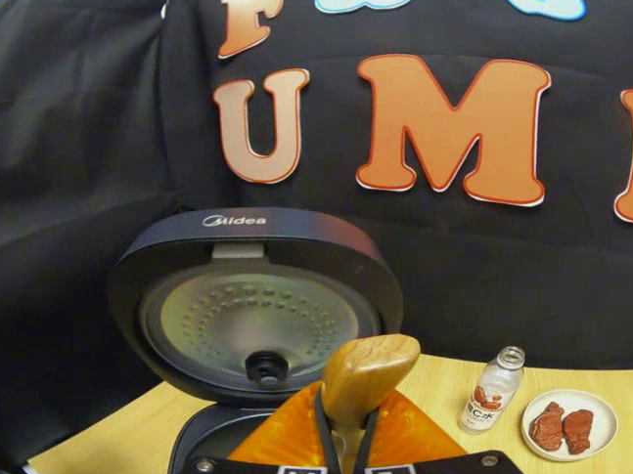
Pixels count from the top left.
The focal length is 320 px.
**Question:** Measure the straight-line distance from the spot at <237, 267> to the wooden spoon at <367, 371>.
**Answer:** Around 0.119 meters.

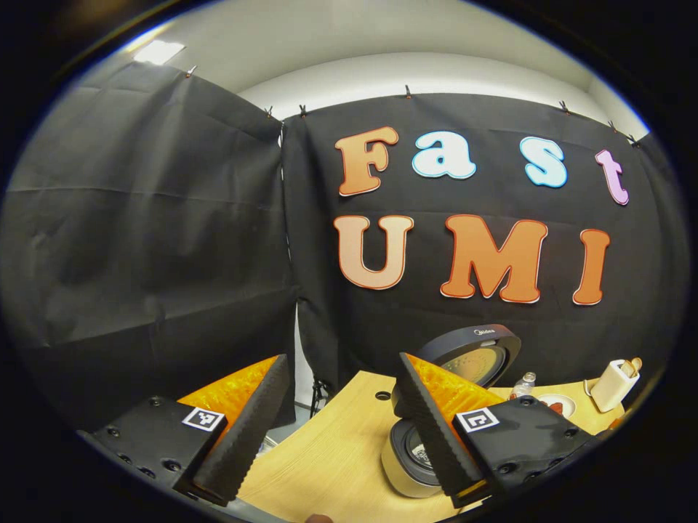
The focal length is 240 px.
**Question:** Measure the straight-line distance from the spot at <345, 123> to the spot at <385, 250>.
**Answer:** Around 0.676 meters.

